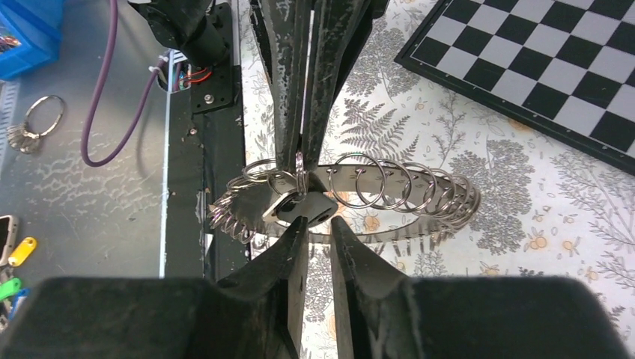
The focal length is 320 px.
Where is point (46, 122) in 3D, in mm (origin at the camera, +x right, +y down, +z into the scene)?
(-488, -108, 569)

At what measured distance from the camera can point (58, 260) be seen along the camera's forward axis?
477 mm

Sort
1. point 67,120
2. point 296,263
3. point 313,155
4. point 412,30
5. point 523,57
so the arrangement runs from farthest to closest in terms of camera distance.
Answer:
point 67,120, point 412,30, point 523,57, point 313,155, point 296,263

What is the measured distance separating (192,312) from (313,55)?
3.37 inches

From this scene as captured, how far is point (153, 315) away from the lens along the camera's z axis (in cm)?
3.1

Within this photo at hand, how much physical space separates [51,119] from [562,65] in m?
0.78

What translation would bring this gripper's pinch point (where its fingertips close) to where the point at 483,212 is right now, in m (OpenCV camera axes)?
(0.180, 0.014, 0.206)

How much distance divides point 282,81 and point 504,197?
335 mm

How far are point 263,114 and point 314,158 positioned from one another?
0.37m

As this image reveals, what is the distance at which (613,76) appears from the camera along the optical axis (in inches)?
13.53

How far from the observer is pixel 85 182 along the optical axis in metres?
0.51

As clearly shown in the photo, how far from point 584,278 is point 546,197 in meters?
0.09

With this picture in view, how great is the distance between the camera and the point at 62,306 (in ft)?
0.10

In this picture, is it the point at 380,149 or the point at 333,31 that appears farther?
the point at 380,149

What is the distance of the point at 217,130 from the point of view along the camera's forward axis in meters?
0.47

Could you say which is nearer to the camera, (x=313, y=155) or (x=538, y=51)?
(x=313, y=155)

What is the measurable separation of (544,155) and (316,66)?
35.8cm

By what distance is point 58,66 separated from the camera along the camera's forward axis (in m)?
0.61

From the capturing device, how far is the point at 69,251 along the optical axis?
477 millimetres

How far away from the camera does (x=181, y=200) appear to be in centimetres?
45.2

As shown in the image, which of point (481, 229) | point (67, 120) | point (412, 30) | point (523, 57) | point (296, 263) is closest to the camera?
point (296, 263)

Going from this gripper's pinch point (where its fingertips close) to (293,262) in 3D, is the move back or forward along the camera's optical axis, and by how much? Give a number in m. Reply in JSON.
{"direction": "back", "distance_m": 0.058}

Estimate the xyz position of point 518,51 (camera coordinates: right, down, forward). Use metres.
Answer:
(0.233, -0.154, 0.377)

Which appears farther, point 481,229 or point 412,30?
point 412,30

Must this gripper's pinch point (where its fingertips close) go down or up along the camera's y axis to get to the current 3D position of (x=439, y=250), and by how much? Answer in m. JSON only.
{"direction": "down", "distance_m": 0.056}

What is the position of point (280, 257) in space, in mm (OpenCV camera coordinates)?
(-12, 22, 94)

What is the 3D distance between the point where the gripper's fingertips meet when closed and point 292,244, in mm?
45
